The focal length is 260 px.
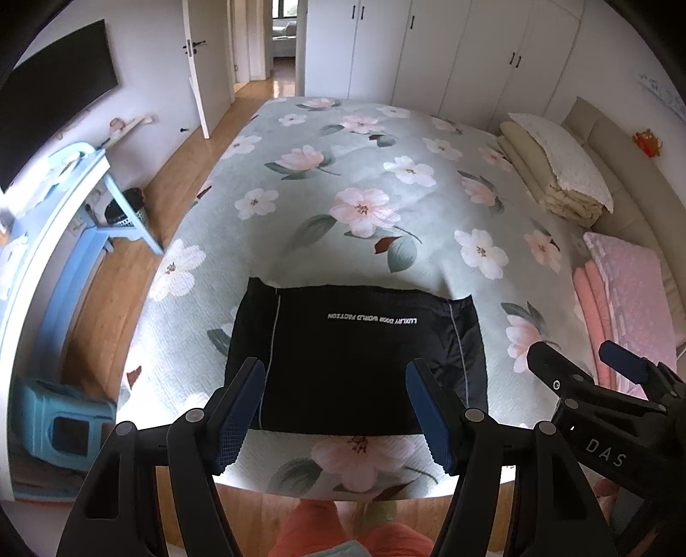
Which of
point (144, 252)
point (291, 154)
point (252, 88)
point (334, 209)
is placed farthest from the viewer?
point (252, 88)

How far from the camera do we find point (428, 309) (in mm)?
527

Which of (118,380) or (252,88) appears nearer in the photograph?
(118,380)

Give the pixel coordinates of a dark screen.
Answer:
(56, 99)

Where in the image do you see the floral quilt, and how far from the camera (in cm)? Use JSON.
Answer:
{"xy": [365, 205], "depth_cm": 78.8}

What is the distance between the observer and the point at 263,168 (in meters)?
0.850

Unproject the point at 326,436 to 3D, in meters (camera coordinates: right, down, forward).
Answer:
(-0.024, 0.285, 0.474)

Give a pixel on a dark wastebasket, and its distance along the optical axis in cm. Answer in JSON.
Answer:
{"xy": [134, 199], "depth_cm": 119.5}

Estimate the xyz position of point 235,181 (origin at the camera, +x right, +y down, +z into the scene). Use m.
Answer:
(-0.354, -0.382, 0.808)

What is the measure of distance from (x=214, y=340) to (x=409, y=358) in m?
0.424

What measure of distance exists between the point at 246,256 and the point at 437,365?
1.727 feet

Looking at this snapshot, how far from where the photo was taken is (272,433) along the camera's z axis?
46.3 centimetres

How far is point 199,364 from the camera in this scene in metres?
0.519

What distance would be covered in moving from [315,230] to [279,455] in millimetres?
566

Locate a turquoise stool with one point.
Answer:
(64, 423)

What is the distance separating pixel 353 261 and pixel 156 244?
1.247 meters

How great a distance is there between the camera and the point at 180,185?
63.57 inches

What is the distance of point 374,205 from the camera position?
0.791 metres

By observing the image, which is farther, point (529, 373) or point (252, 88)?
point (252, 88)

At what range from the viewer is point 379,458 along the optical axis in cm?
46.0

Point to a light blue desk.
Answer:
(86,180)

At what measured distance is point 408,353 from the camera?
0.489 metres
